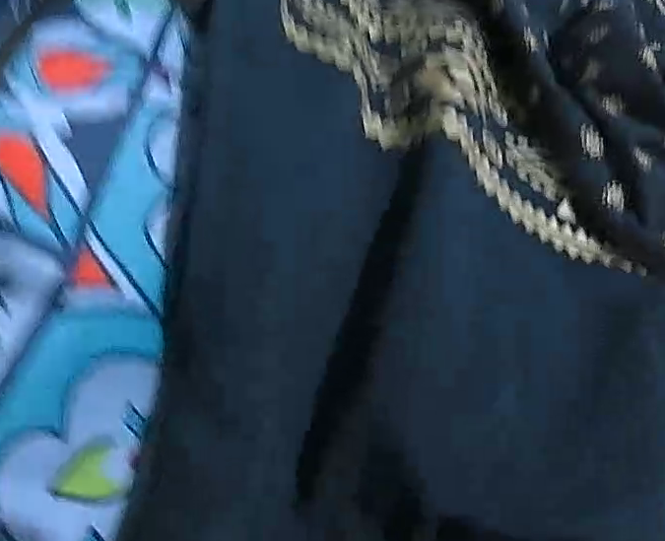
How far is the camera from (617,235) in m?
0.196

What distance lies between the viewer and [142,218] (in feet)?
0.389

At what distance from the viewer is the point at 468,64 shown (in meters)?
0.206

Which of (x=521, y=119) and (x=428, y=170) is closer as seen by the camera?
(x=428, y=170)

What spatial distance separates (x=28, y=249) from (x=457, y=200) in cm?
11.5

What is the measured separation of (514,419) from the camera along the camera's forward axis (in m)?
0.145

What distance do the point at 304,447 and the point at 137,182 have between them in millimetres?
66

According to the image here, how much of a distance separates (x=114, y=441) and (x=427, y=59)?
161mm

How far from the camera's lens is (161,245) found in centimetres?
12.0

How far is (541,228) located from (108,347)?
0.450ft

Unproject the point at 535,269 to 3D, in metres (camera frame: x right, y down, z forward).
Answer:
(0.060, -0.003, 0.174)

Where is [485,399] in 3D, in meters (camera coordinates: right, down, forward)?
(0.039, 0.030, 0.145)

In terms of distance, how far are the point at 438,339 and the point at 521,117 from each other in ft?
0.381

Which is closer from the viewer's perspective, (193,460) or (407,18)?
(193,460)

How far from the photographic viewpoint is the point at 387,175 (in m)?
0.170

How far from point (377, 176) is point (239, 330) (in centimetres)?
6.8

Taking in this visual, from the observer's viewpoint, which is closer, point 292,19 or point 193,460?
point 193,460

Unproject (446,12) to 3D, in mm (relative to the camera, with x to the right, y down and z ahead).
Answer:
(49, -103, 224)

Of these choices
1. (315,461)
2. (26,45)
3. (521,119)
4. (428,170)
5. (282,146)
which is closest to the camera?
(26,45)

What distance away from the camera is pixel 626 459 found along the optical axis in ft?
0.475

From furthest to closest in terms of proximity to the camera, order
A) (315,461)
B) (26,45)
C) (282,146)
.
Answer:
(282,146), (315,461), (26,45)

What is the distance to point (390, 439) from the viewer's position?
0.131 metres

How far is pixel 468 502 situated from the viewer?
0.131 m
